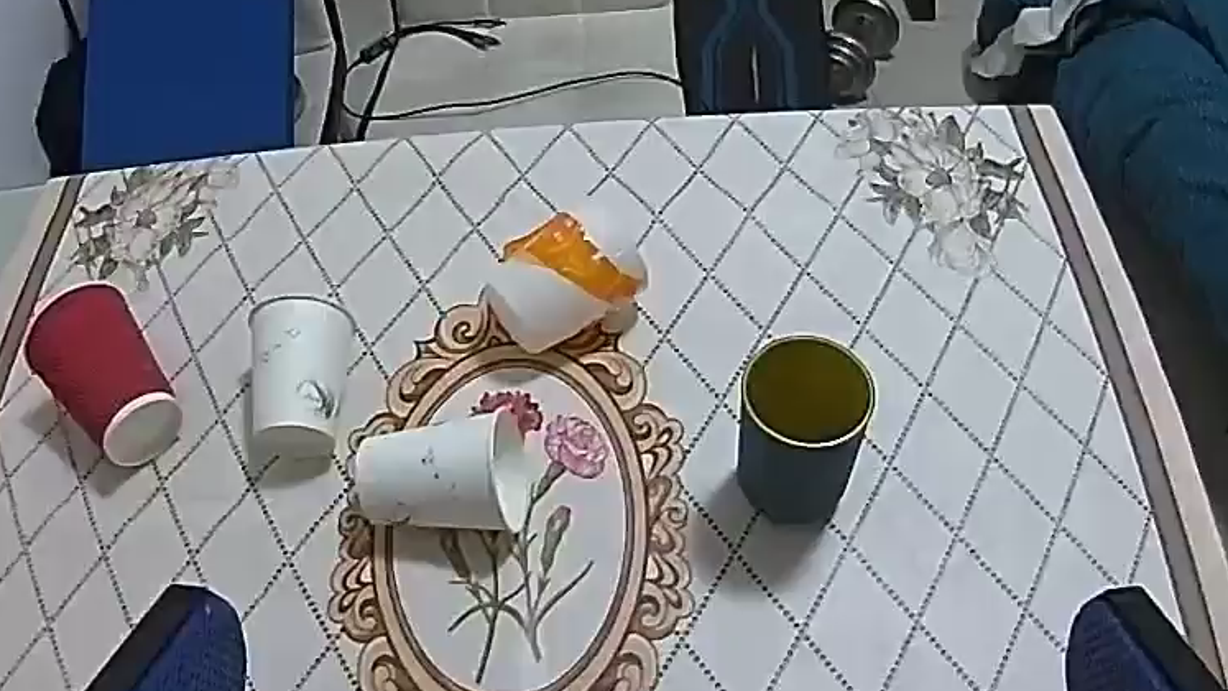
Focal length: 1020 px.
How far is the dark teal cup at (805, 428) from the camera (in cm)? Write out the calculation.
Real span ~ 11.1 cm
Endpoints: (801, 523), (810, 335)
Apparent span = sqrt((810 - 801)**2 + (523 - 335)**2) = 188 px
Distance from the camera = focal length * real span / apparent span = 1020 * 11.1 / 188 = 60.2 cm
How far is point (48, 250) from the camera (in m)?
0.766
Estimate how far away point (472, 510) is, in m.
0.567
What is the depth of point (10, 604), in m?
0.568
